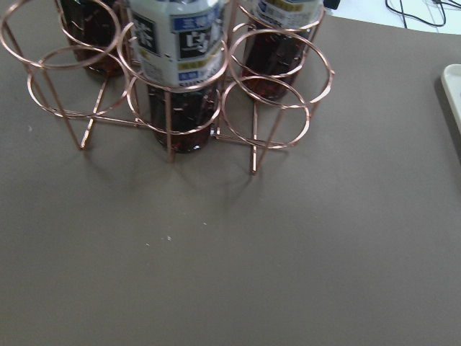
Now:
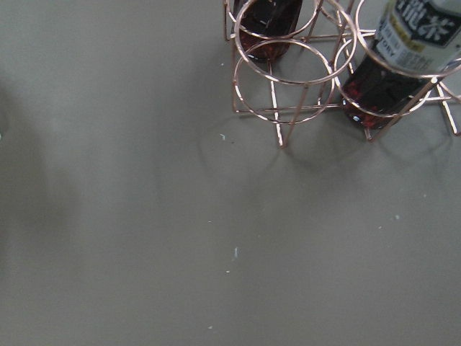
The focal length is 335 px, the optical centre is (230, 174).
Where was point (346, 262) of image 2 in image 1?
[98, 270]
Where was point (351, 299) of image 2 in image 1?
[86, 309]
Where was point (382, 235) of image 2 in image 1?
[147, 252]
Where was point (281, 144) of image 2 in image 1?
[82, 146]
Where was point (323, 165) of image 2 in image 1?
[117, 175]
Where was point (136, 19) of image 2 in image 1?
[0, 12]
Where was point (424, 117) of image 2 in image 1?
[232, 154]
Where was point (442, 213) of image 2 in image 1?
[215, 242]
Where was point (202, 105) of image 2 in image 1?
[24, 97]
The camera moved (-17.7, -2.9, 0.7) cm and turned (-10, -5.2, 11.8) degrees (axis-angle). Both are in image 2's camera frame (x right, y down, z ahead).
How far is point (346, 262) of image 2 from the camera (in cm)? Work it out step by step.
Match in image 1: (98, 270)
Lens distortion: small
Corrected for the turn = (98, 270) rotated by (10, 5.2, -11.8) degrees = (151, 228)
Shift in x = 151 - 346 = -195 px
Pixels from centre = 151 - 230 = -79 px
Depth = (focal length * move right - pixels from centre * move ahead) / shift = (335 * (-17.7) - (-79) * 0.7) / (-195) = (-5929.5 - (-55.3)) / (-195) = -5874.2 / (-195) = 30.1 cm
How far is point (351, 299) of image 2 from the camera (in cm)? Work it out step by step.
Match in image 1: (86, 309)
Lens distortion: small
Corrected for the turn = (86, 309) rotated by (10, 5.2, -11.8) degrees = (150, 263)
Shift in x = 150 - 351 = -201 px
Pixels from centre = 150 - 230 = -80 px
Depth = (focal length * move right - pixels from centre * move ahead) / shift = (335 * (-17.7) - (-80) * 0.7) / (-201) = (-5929.5 - (-56)) / (-201) = -5873.5 / (-201) = 29.2 cm
